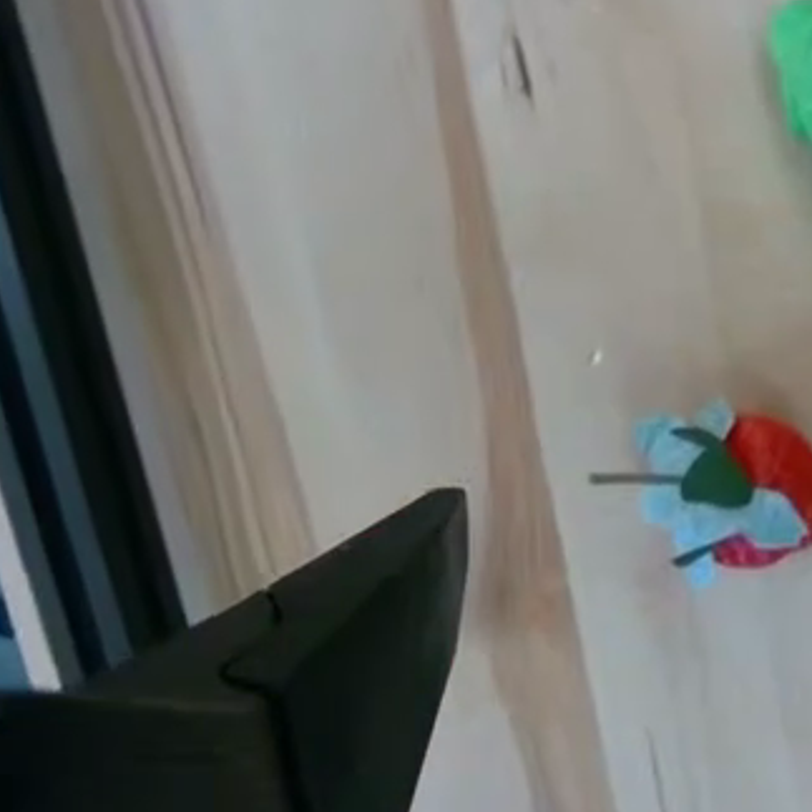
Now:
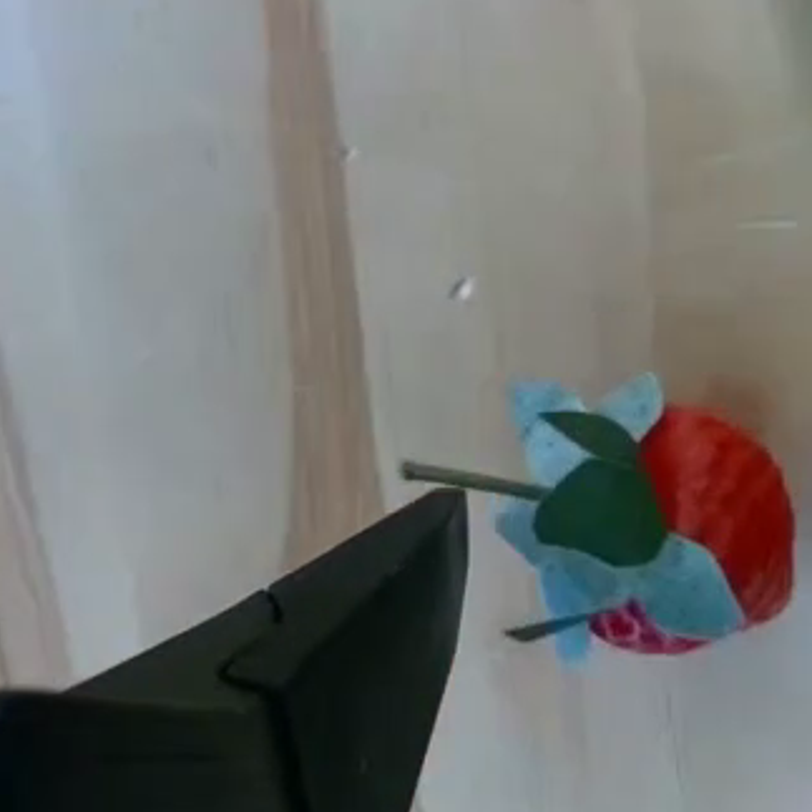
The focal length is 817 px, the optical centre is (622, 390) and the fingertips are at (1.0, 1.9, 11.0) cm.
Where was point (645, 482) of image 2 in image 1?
[733, 462]
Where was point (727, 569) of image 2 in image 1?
[793, 502]
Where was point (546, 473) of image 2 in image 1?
[673, 466]
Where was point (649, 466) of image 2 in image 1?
[734, 453]
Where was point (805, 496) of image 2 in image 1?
out of view
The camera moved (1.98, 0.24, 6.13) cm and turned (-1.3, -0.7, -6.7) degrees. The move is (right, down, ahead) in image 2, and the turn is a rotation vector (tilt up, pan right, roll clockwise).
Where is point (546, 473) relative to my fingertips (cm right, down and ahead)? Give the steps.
Match in image 1: (673, 466)
Lens distortion: small
With the camera's turn undone = (673, 466) rotated by (1.3, 0.7, 6.7) degrees = (675, 453)
Parallax in x = 675 − 546 = 129 px
Pixels from centre = 675 − 622 = 53 px
Depth = (focal length × move right − pixels from centre × move ahead) / parallax = (817 × 1.98 − 53 × 6.13) / 129 = (1617.66 − 324.89) / 129 = 1292.77 / 129 = 10.0 cm
Right of the camera = (x − centre x) × depth / focal length = (546 − 622) × 10.0 / 817 = -0.9 cm
Down from the camera = (y − centre y) × depth / focal length = (473 − 390) × 10.0 / 817 = 1.0 cm
Offset = (right, down, depth) − fingertips = (-0.9, 1.0, 10.0) − (1.0, 1.9, 11.0) = (-1.9, -0.9, -1.0) cm
Between the fingers? maybe
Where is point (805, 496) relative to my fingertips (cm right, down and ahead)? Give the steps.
Match in image 1: out of view, so can't triangulate
Depth by eye ≈ 11.6 cm
Right of the camera = (x − centre x) × depth / focal length = (805 − 622) × 11.6 / 817 = 2.6 cm
Down from the camera = (y − centre y) × depth / focal length = (496 − 390) × 11.6 / 817 = 1.5 cm
Offset = (right, down, depth) − fingertips = (2.6, 1.5, 11.6) − (1.0, 1.9, 11.0) = (1.6, -0.4, 0.6) cm
Between the fingers? maybe
